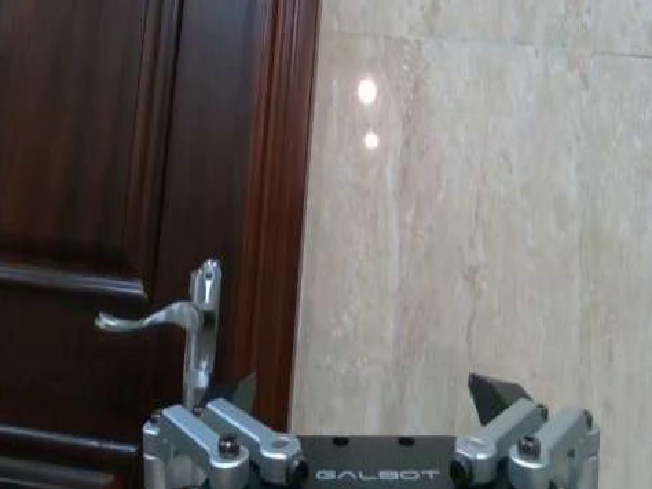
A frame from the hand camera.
Q1. From where this photo was taken, how far away is pixel (455, 179)? Use centimeters. Roughly is fine.
A1. 37 centimetres.

Q2. If I'm looking through this camera, how far away is pixel (544, 245)? Use centimeters. Roughly is fine.
A2. 36 centimetres.

Q3. Given pixel (57, 288) and pixel (601, 396), return the one closer to the camera.
A3. Pixel (601, 396).

Q4. Say the depth of pixel (417, 22). Use centimeters. Roughly is fine.
A4. 38 centimetres.

Q5. Checking: how far is pixel (116, 409) from my camera right now? Use centimeters. Roughly is fine.
A5. 49 centimetres.

Q6. depth from camera for pixel (295, 411)
Use centimeters. Roughly is fine.
A6. 38 centimetres.

Q7. Please give distance of pixel (455, 179) from pixel (295, 411). Use centimeters. Roughly is fine.
A7. 20 centimetres.

Q8. How far off is pixel (544, 245) from pixel (601, 396)? Use centimeters. Roughly is fine.
A8. 10 centimetres.

